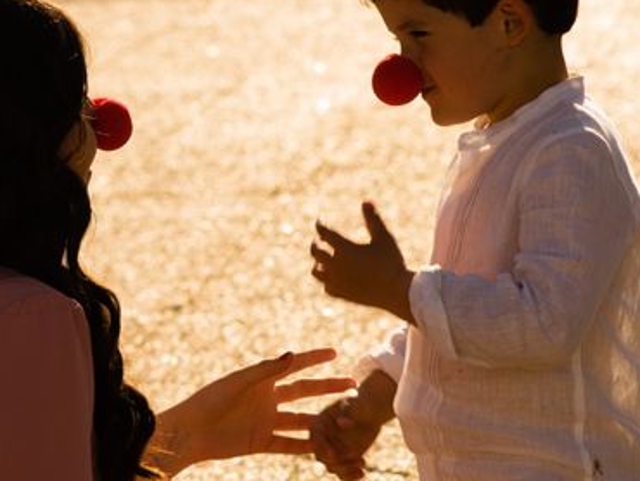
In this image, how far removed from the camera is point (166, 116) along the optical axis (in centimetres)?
1874

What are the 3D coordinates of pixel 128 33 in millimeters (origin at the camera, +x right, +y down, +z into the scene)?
(-1073, -1160, 23523)

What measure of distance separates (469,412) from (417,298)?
37 centimetres

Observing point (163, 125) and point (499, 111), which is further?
point (163, 125)

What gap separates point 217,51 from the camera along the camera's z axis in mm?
22470

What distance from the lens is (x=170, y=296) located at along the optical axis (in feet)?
42.8

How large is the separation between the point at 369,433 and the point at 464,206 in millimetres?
823

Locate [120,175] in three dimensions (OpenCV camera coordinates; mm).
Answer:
(-787, -256, 16518)

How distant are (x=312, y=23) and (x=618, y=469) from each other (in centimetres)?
1868

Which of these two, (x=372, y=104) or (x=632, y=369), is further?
(x=372, y=104)

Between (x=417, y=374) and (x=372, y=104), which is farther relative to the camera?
(x=372, y=104)

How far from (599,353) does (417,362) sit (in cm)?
34

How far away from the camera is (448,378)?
587 cm

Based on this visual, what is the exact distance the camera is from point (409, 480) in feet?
31.2

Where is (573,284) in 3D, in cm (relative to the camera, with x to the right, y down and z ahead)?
(33, 6, 550)

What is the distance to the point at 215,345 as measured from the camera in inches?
470

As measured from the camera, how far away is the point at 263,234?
14.6 m

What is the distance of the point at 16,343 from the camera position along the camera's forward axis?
15.5ft

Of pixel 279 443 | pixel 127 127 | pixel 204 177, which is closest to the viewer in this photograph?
pixel 127 127

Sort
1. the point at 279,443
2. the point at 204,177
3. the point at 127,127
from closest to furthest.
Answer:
the point at 127,127 < the point at 279,443 < the point at 204,177

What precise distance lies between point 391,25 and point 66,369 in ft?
4.12

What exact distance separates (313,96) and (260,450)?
13.2 meters

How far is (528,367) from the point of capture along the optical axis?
5.64 metres
